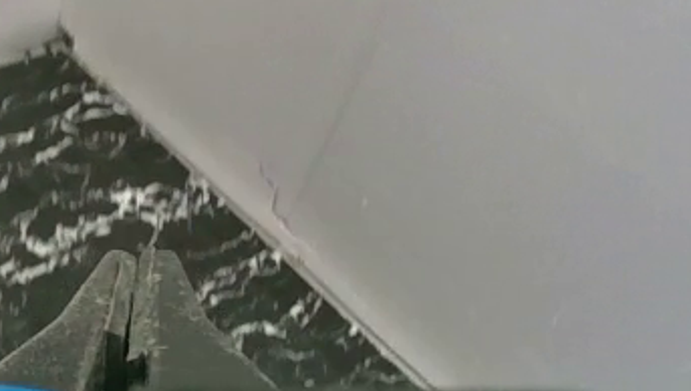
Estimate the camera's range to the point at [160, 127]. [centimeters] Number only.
94.9
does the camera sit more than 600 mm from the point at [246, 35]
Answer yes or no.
yes
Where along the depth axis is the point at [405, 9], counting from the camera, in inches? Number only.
29.5
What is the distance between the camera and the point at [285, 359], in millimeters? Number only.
781
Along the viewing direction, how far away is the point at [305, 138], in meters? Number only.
0.855
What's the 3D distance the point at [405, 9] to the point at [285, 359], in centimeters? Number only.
32.0
